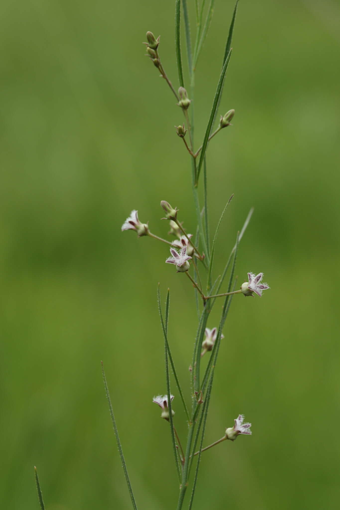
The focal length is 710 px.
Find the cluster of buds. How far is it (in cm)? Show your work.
Pixel: (152, 48)
Edges: (149, 31), (156, 67)
Apparent span = sqrt((156 - 149)**2 + (67 - 31)**2) = 37 px
Actual span ~ 1.1 cm
Distance from the camera = focal length * actual span / apparent span = 710 * 1.1 / 37 = 21.1 cm
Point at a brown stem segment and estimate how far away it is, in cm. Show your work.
Pixel: (223, 294)
Edges: (204, 298), (241, 291)
Apparent span = sqrt((241 - 204)**2 + (298 - 291)**2) = 38 px
Actual span ~ 1.1 cm
Distance from the camera = focal length * actual span / apparent span = 710 * 1.1 / 38 = 20.6 cm
